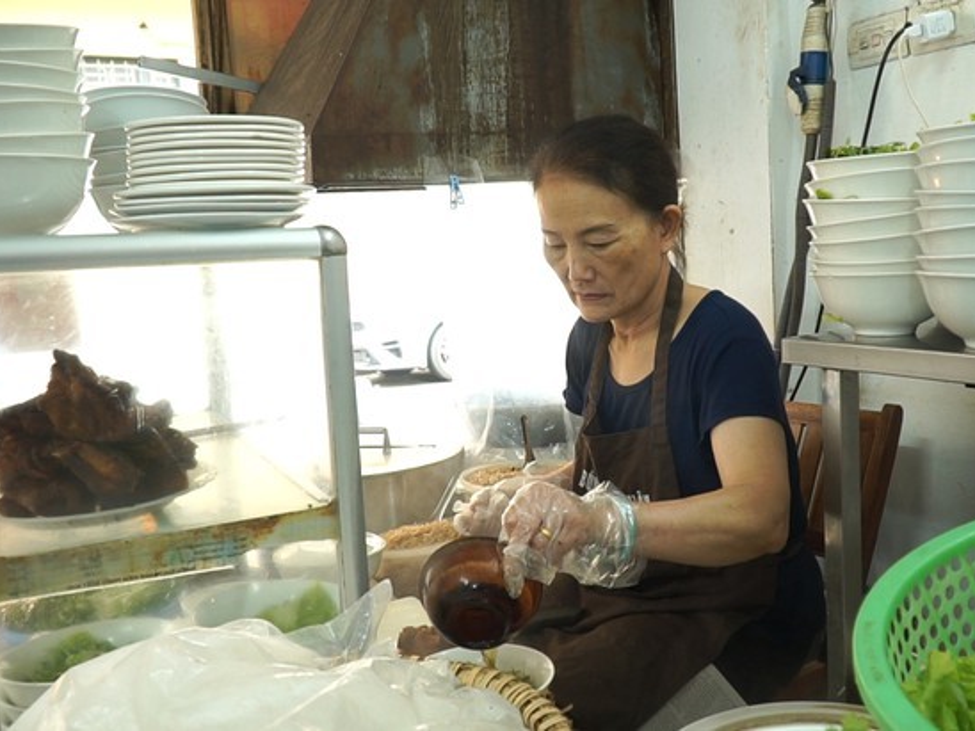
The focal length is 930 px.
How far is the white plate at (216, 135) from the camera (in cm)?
131.5
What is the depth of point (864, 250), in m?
1.455
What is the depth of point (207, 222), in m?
1.334
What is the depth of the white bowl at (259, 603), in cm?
144.8
